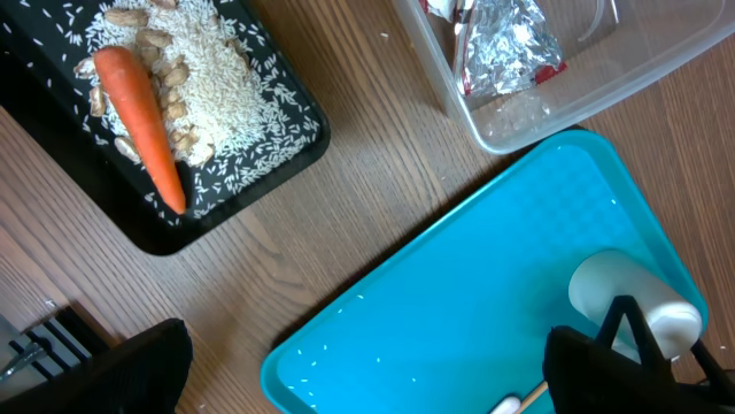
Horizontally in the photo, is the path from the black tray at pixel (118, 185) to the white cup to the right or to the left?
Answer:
right
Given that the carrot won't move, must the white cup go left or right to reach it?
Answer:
left
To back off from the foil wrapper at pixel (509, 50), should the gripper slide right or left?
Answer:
left
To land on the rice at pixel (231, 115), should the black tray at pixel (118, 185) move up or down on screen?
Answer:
up
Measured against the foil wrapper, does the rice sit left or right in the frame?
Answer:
left
